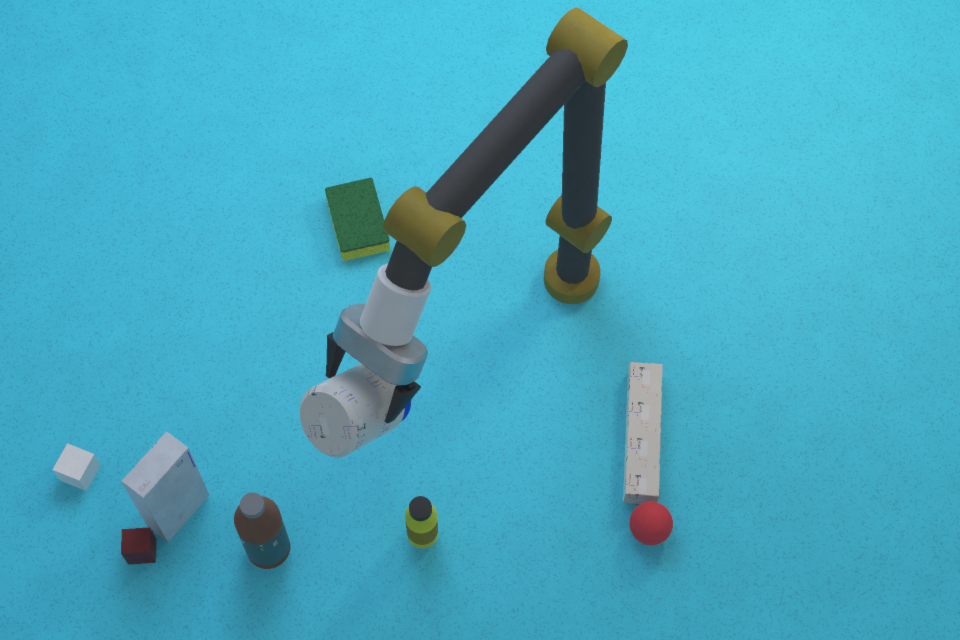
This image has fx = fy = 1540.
If I'm looking through this camera, how far away is the box at <643, 433> (cm)? Leave out the unit.
211
How far away does the spot at pixel <650, 391> sit from the point where this was shot (cm)? Leave out the unit.
214
distance from camera to the bottle at <262, 531> (cm)? Leave out the unit.
194
What's the z-distance of the spot at pixel <444, 587> from the camera (cm)? Leave out the unit.
205
Tell me the distance from the viewpoint to the spot at pixel <551, 141>. (in cm) Leave out the unit.
236
camera to the spot at pixel <371, 241> distance pls
(in cm) Leave out the unit.
225
How far away does the spot at pixel <365, 408> sit from the point where this was shot (cm)? Leave out the unit.
178
What's the distance from my viewpoint to the spot at pixel <353, 299> (cm)? Leave out the unit.
224
